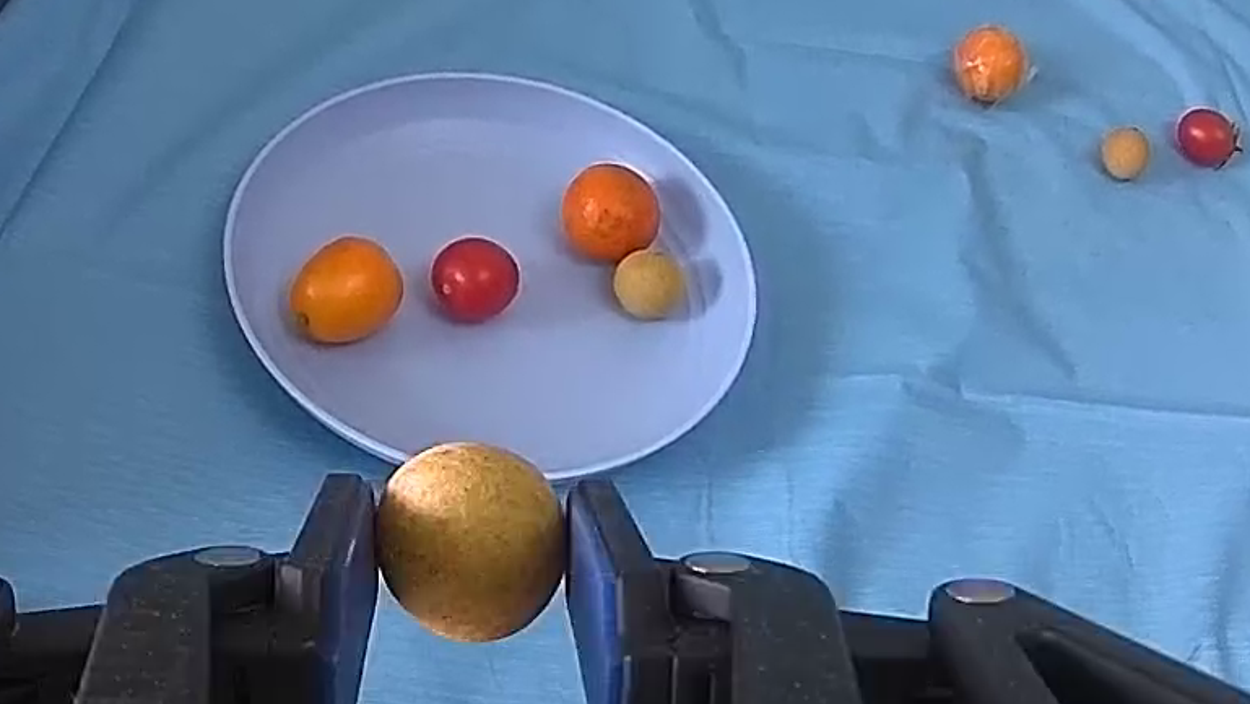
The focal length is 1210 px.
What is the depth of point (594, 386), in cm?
43.4
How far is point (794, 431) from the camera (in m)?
0.429
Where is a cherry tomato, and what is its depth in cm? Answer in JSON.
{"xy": [470, 275], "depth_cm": 43.8}
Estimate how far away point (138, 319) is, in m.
0.435
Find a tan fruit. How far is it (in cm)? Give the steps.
Pixel: (470, 524)
Opposite edges: (471, 444), (471, 641)
Apparent size = 641 − 444 = 197 px
True size ≈ 2.4 cm
Depth = focal length × true size / apparent size = 1210 × 2.4 / 197 = 14.7 cm
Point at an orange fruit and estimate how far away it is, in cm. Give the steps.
Pixel: (343, 296)
Opposite edges: (302, 335), (385, 252)
Apparent size = √((385 − 302)² + (335 − 252)²) = 117 px
True size ≈ 4.1 cm
Depth = focal length × true size / apparent size = 1210 × 4.1 / 117 = 42.4 cm
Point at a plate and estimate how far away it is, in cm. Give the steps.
Pixel: (415, 165)
Opposite edges: (224, 242), (755, 305)
Apparent size = √((755 − 224)² + (305 − 242)²) = 535 px
True size ≈ 20.0 cm
Depth = focal length × true size / apparent size = 1210 × 20.0 / 535 = 45.2 cm
